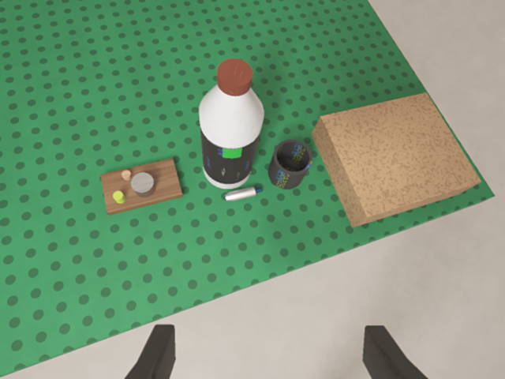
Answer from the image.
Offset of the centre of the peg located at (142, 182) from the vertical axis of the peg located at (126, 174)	2.7 cm
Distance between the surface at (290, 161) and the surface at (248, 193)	8.0 cm
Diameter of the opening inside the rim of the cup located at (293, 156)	4.1 cm
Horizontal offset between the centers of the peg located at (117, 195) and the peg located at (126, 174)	3.1 cm
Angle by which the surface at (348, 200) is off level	90°
